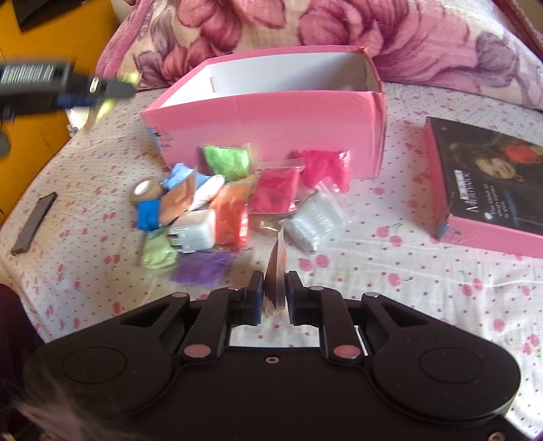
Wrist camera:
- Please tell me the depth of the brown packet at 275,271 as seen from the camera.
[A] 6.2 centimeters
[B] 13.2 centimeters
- B
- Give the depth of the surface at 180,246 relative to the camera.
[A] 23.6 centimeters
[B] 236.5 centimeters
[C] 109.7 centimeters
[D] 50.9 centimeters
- A
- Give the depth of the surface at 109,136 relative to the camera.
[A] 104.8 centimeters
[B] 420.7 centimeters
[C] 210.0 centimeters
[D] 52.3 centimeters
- D
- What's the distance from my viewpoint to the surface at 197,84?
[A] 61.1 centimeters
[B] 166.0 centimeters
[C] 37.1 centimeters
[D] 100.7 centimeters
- C
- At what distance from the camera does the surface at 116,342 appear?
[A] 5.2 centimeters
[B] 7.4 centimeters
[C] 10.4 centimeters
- A
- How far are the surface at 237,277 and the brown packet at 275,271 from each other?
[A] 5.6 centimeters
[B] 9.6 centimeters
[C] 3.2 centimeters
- B
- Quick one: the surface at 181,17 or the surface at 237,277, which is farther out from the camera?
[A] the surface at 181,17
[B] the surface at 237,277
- A
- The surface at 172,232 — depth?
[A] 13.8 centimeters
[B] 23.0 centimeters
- B
